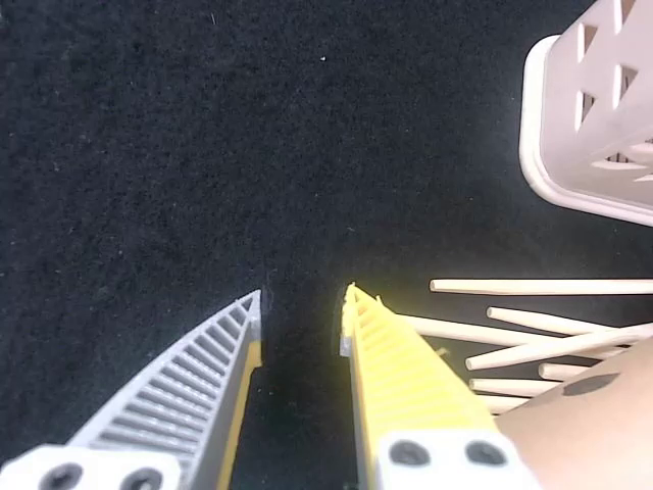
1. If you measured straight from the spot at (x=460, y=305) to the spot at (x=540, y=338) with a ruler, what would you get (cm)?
3.1 centimetres
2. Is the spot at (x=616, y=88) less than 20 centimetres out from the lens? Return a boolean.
True
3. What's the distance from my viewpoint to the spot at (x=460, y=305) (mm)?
161 millimetres
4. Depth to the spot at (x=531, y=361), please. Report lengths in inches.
6.3 inches
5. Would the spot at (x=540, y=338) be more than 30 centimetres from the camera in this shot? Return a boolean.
False
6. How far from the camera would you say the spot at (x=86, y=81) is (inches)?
6.0 inches
